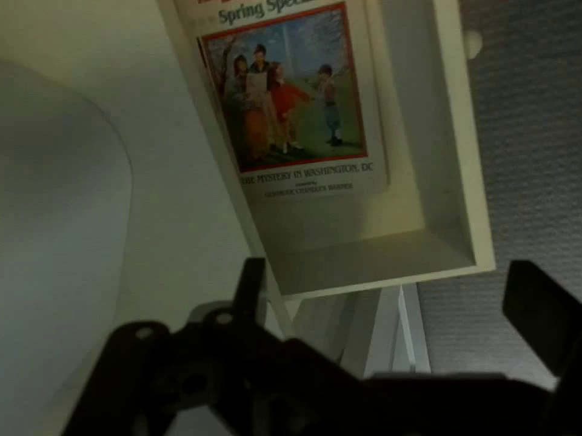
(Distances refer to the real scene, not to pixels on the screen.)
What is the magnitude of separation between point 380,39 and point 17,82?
22.1 centimetres

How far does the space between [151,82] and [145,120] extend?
22mm

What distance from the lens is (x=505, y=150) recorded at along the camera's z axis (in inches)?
37.70

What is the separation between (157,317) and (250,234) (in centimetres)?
10.5

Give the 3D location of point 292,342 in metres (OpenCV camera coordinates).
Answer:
(0.000, 0.027, 0.096)

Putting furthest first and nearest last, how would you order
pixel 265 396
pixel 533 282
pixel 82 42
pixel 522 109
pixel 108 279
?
pixel 522 109 → pixel 108 279 → pixel 82 42 → pixel 533 282 → pixel 265 396

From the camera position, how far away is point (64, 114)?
9.41 inches

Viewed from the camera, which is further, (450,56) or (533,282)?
(450,56)

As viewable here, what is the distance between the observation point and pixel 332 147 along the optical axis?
1.093 feet

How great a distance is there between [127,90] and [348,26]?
0.495ft

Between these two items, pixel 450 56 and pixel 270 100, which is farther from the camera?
pixel 270 100

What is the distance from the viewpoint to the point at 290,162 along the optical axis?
0.345m

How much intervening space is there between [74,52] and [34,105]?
37 mm

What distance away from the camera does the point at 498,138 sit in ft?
3.119

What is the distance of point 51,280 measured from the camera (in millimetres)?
225

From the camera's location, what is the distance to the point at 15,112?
8.45 inches

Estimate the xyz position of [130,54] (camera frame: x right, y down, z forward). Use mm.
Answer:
(-83, -85, 232)

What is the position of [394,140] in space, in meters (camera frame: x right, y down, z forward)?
(0.076, -0.057, 0.325)

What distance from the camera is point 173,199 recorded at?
26.7 centimetres

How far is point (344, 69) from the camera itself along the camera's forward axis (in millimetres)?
309

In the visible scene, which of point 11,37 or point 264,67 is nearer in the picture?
point 11,37

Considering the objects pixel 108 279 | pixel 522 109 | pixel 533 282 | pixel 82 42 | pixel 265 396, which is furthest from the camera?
pixel 522 109

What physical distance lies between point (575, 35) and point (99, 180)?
92.8 centimetres
